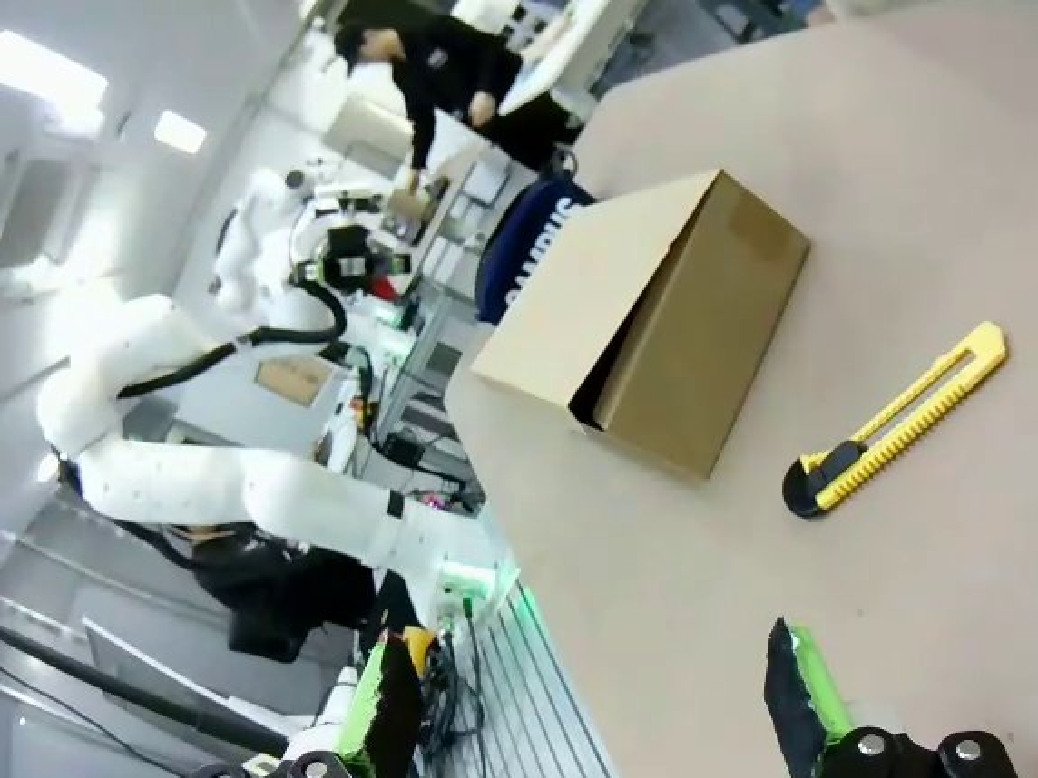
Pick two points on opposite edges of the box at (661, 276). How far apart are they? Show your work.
True size ~ 18.5 cm
Edge pixels: (586, 429), (713, 172)
Size in pixels = sqrt((713 - 586)**2 + (429 - 172)**2) = 287 px
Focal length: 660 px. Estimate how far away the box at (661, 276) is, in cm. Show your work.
Distance = focal length * true size / size in pixels = 660 * 18.5 / 287 = 42.5 cm
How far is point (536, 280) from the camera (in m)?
0.588
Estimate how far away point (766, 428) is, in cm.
40.0
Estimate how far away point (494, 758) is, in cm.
78.9
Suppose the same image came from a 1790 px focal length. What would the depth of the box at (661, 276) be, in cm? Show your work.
Distance = focal length * true size / size in pixels = 1790 * 18.5 / 287 = 115.4 cm
